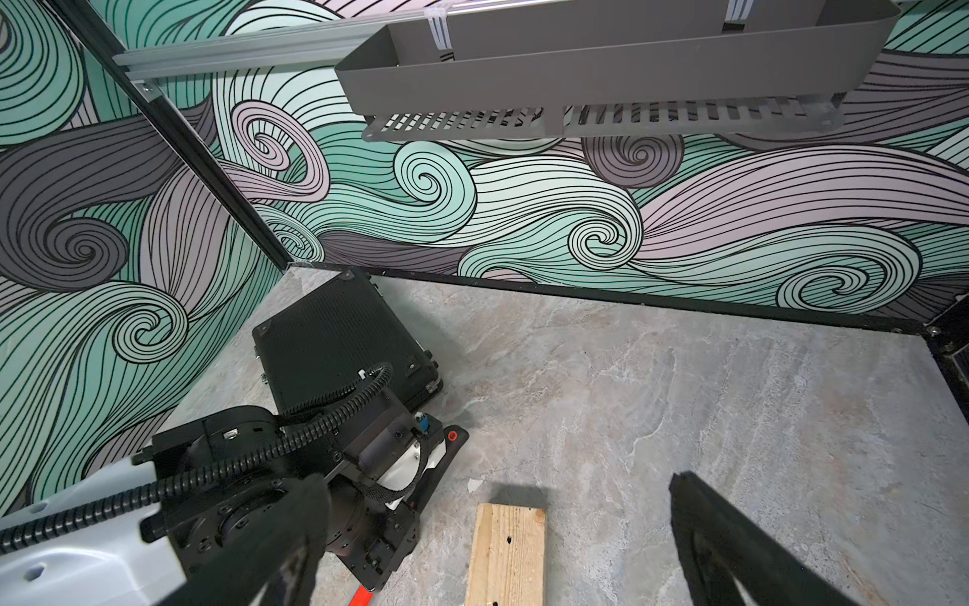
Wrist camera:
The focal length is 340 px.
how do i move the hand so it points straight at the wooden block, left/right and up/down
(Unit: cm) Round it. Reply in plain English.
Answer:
Correction is 1 cm right and 30 cm down.
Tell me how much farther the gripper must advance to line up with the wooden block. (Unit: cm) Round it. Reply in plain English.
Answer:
Around 13 cm forward.
